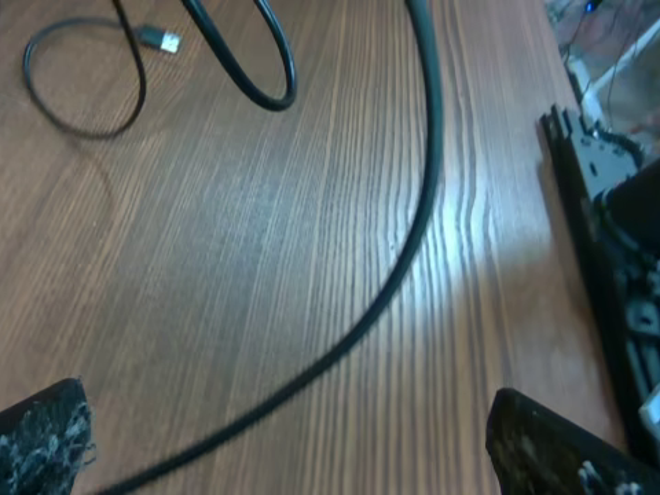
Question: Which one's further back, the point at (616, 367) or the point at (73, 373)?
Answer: That's the point at (616, 367).

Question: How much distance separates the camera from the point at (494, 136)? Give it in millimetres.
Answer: That's 441 millimeters.

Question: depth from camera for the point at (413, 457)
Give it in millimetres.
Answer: Depth: 259 millimeters.

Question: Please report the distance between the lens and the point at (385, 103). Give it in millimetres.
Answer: The camera is 413 millimeters from the point at (385, 103).

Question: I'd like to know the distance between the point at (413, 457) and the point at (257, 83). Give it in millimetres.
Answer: 302 millimeters

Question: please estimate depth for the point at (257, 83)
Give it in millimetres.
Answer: Close to 371 millimeters.

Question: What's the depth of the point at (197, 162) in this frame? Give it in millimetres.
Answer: 310 millimeters or so.

